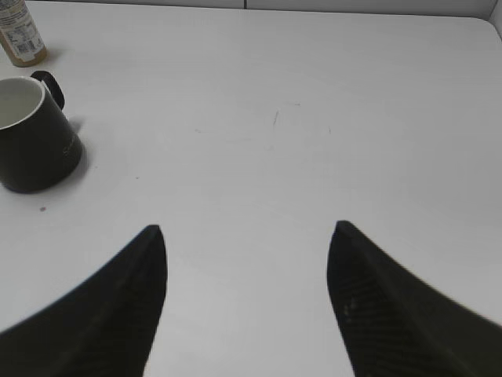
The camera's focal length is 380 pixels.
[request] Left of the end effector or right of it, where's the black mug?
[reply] left
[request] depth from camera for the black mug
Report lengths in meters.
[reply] 0.376
